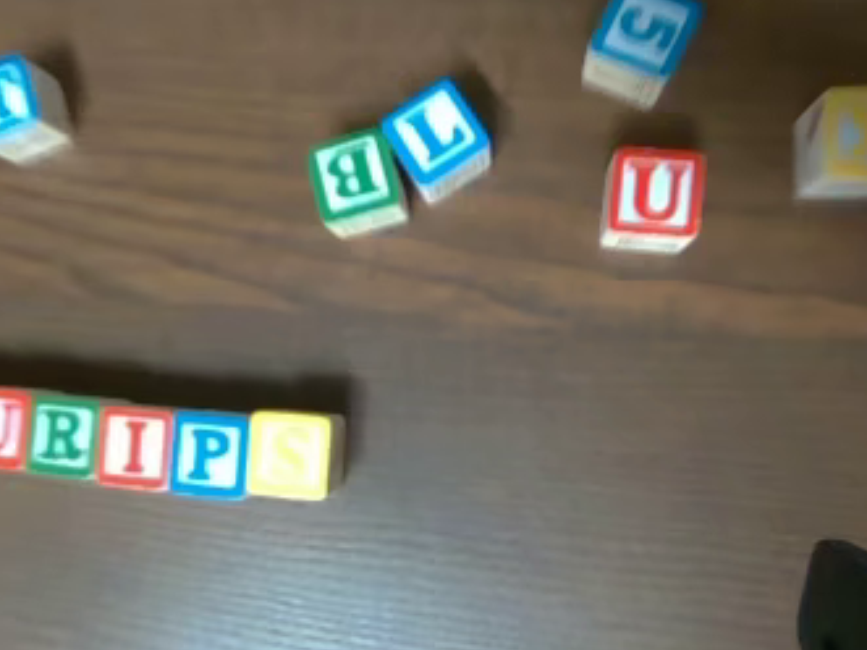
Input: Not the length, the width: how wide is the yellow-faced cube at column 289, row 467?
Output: 1.3 inches.
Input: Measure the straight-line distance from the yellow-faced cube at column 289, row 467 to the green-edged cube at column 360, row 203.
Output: 3.9 inches.
